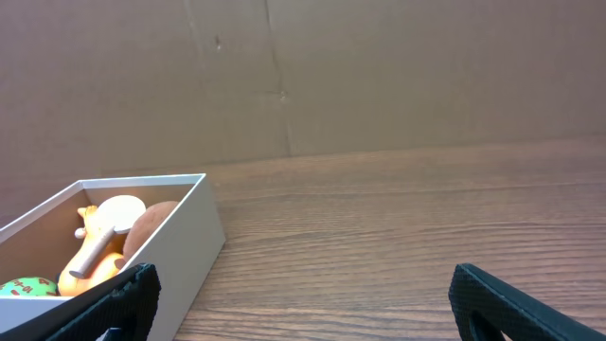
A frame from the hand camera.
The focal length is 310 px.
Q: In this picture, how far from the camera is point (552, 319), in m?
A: 0.060 metres
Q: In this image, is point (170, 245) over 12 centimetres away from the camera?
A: yes
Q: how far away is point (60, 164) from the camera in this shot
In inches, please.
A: 27.9 inches
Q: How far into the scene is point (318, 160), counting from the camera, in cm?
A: 60.9 centimetres
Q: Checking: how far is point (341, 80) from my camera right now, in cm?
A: 56.1 centimetres
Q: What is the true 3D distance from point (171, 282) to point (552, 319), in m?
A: 0.302 metres
